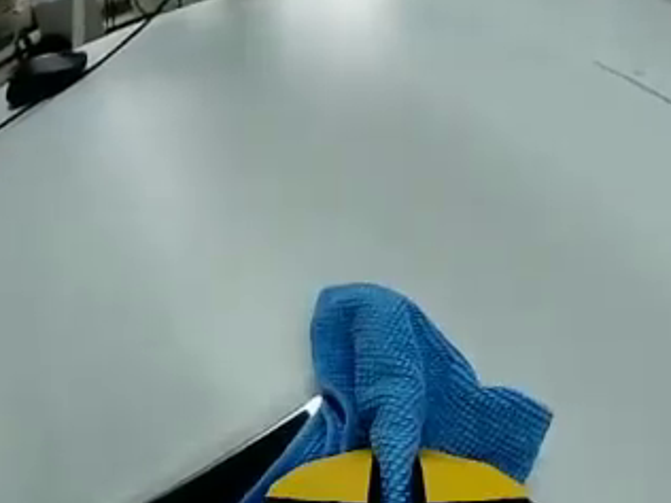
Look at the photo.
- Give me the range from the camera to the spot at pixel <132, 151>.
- 26.3 centimetres
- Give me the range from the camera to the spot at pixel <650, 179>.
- 21.5 centimetres
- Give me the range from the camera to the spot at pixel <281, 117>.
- 27.3 centimetres
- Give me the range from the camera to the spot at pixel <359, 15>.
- 41.9 centimetres
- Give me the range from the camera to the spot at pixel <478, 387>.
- 11.6 centimetres
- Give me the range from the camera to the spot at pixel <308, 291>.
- 17.7 centimetres
